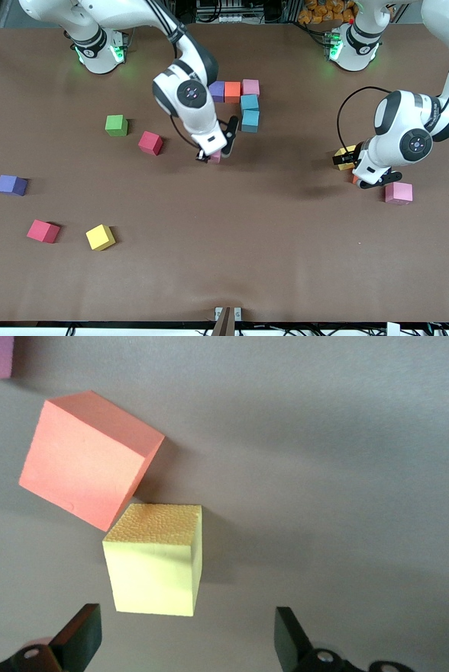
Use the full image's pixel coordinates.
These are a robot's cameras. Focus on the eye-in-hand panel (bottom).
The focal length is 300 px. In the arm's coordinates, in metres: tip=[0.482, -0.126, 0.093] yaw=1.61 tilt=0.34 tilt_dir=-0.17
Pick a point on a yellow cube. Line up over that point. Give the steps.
Yellow cube: pixel (155, 570)
Where the gripper would land: (198, 561)
Error right in the picture ≈ -0.029 m
Error up in the picture ≈ 0.003 m
Picture right, in the arm's axes = (cos(yaw), sin(yaw)) = (cos(1.61), sin(1.61)) = (-0.039, 0.999)
Picture up, in the arm's axes = (-sin(yaw), cos(yaw)) = (-0.999, -0.039)
Move = error right × picture right + error up × picture up = -0.029 × (-0.039, 0.999) + 0.003 × (-0.999, -0.039) = (-0.002, -0.029) m
Goal = tip + move = (0.482, -0.126) + (-0.002, -0.029) = (0.480, -0.155) m
Distance to move = √((-0.002)² + (-0.029)²) = 0.029 m
Lined up before the move (within 0.02 m)? 0.029 ≥ 0.02, so no
